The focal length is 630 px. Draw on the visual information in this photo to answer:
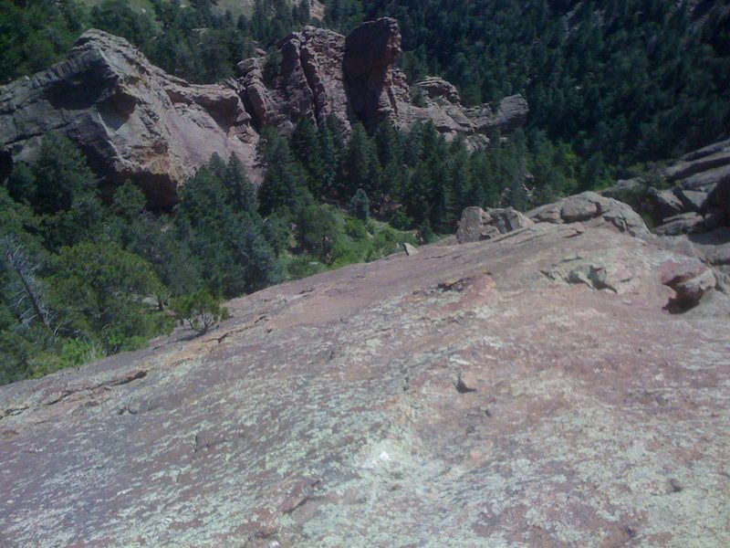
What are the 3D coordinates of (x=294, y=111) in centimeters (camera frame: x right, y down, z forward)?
(-671, -1536, 5984)

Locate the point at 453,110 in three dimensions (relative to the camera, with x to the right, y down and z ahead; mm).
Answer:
(10354, -19063, 73438)

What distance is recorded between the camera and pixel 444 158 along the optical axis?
57125 millimetres

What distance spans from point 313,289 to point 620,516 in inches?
333

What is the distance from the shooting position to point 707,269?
8875 mm

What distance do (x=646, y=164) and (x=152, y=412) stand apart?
202ft

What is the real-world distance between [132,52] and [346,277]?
118ft

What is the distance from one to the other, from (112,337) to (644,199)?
2739cm

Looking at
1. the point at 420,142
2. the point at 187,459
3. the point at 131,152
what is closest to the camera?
the point at 187,459

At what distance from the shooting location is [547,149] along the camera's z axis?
69.1 metres

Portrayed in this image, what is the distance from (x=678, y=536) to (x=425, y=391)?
8.82 ft

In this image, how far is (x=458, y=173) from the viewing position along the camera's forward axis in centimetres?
5281

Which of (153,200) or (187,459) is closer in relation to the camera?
(187,459)

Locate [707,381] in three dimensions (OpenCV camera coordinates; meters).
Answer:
(3.10, 0.97, 5.71)

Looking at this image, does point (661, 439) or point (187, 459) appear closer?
point (661, 439)

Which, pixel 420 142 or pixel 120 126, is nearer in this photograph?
pixel 120 126

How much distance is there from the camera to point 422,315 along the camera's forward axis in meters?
8.12

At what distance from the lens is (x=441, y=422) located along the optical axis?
19.0 feet

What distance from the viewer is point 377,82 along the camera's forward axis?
207 feet

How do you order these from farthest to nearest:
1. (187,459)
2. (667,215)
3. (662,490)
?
1. (667,215)
2. (187,459)
3. (662,490)

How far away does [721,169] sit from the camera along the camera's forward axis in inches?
1512

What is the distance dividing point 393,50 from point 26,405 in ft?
194

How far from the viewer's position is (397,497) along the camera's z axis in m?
4.89
